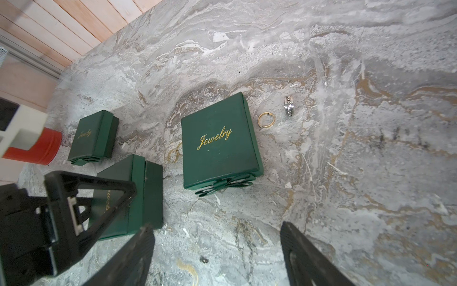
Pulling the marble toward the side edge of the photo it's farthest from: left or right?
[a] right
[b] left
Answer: b
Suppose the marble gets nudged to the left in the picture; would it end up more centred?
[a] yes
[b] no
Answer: a
